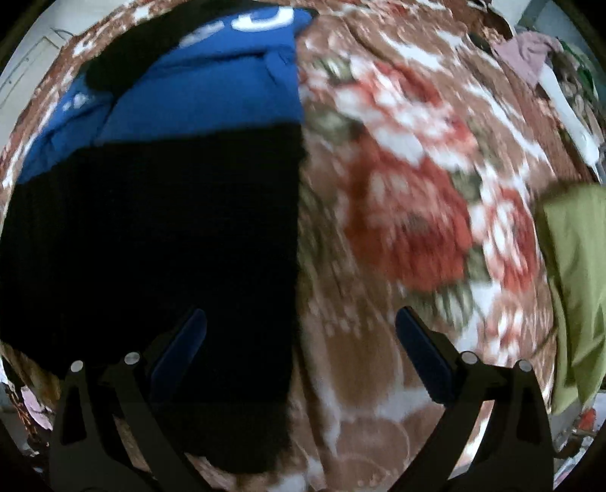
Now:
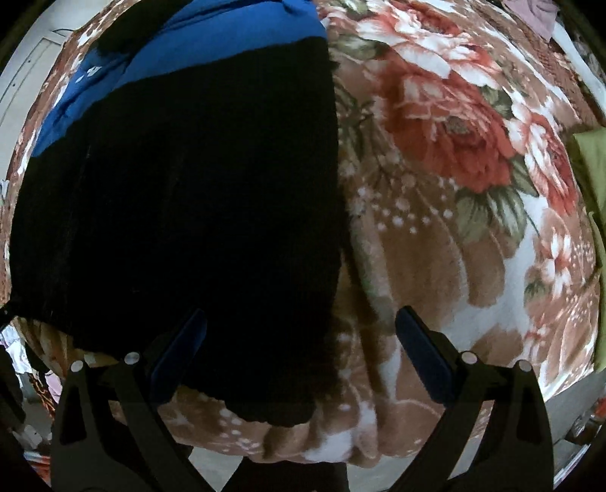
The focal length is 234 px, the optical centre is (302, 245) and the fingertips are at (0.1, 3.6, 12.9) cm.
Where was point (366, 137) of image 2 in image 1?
[325, 242]
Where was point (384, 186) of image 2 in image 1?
[336, 294]
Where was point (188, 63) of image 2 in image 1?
[167, 131]
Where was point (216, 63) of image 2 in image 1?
[195, 139]
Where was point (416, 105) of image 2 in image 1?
[379, 204]
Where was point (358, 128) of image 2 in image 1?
[318, 233]
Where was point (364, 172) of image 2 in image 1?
[319, 280]
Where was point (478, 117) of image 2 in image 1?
[442, 209]
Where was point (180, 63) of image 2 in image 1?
[160, 129]
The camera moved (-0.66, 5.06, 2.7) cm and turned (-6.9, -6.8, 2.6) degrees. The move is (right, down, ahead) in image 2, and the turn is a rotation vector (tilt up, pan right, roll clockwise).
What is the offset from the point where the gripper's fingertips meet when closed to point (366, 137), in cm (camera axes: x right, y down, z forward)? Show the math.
Match in image 1: (325, 242)
Lens distortion: too large to triangulate
Estimated depth ≈ 14.3 cm
Right of the camera ≈ 4.3 cm
Down from the camera ≈ -7.4 cm
Offset = (right, down, depth) - fingertips = (4.3, -7.4, 14.3) - (0.1, 3.6, 12.9) = (4.2, -11.0, 1.4) cm
Is that point where the fingertips would close? no
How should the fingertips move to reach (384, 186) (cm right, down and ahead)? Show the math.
Match in image 1: (336, 294)
Lens distortion: small
Corrected for the turn = (336, 294) rotated by (6.9, 6.8, -2.6) degrees = (366, 264)
Shift in y = 264 - 186 = 78 px
Pixels from centre = 264 - 245 = 19 px
Depth = (focal length * move down - pixels from centre * move ahead) / shift = (234 * 5.06 - 19 * 2.7) / 78 = (1184.04 - 51.3) / 78 = 1132.74 / 78 = 14.5 cm
Right of the camera ≈ 5.4 cm
Down from the camera ≈ -4.0 cm
Offset = (right, down, depth) - fingertips = (5.4, -4.0, 14.5) - (0.1, 3.6, 12.9) = (5.3, -7.6, 1.6) cm
Is that point where the fingertips would close? no
